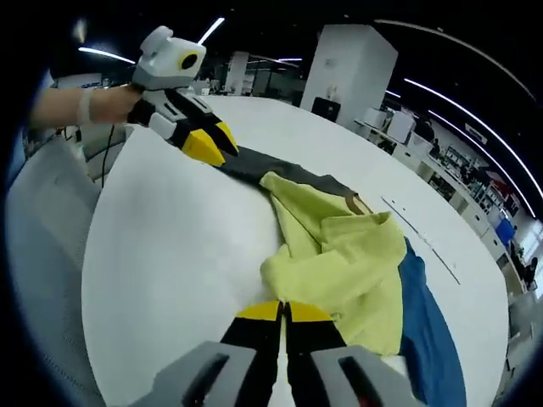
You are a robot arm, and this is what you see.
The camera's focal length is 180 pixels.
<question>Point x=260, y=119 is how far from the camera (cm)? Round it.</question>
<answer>65 centimetres</answer>
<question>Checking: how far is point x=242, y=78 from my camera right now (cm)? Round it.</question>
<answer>443 centimetres</answer>
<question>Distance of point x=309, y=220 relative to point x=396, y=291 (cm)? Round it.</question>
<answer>15 centimetres</answer>
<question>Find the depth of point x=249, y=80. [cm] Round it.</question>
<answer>444 centimetres</answer>
